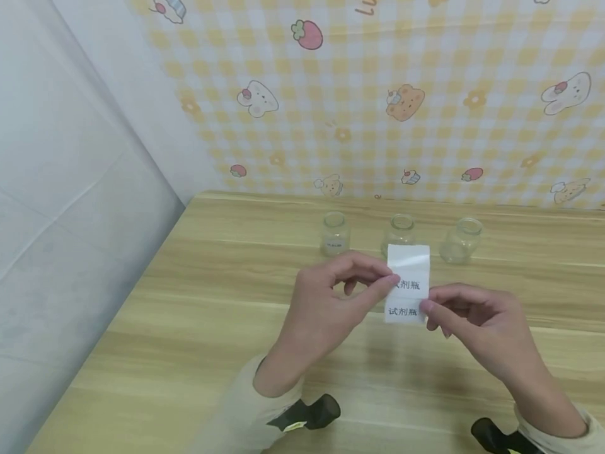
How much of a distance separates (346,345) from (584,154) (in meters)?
0.57

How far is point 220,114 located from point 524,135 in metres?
0.56

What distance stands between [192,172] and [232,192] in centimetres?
9.7

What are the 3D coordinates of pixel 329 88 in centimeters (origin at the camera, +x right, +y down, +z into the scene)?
(4.6, -25.6, 48.5)

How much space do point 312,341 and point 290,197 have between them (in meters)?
0.50

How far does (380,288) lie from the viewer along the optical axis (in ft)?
0.89

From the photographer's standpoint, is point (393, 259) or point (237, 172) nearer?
point (393, 259)

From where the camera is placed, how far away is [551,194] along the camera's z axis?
1.842 ft

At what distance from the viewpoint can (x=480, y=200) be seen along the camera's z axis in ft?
2.01

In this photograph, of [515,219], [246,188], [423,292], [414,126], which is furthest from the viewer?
[246,188]

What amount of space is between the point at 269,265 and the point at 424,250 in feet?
1.18

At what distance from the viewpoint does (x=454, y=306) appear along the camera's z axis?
0.967ft

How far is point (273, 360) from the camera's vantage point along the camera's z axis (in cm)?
27.2

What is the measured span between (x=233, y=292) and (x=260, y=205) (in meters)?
0.25

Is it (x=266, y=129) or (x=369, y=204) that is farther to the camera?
(x=369, y=204)

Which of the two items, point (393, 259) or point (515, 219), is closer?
point (393, 259)

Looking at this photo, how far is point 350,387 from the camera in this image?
0.42 m

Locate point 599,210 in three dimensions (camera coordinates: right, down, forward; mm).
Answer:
(642, -41, 561)

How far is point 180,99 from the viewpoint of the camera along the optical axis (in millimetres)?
564

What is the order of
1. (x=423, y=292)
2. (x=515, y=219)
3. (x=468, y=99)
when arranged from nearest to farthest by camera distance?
(x=423, y=292) < (x=468, y=99) < (x=515, y=219)

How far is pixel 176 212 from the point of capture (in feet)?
2.43

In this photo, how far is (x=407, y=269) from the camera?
0.28 m

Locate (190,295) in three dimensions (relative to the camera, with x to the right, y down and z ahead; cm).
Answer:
(-20.0, 13.8, 56.1)
